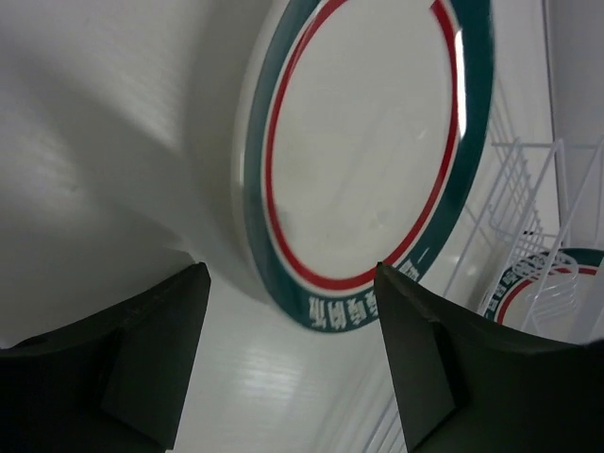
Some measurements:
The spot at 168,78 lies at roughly 118 mm from the camera.
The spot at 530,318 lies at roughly 402 mm from the camera.
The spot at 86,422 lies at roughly 69 mm from the camera.
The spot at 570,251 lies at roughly 397 mm from the camera.
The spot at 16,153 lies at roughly 98 mm from the camera.
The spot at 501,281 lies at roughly 424 mm from the camera.
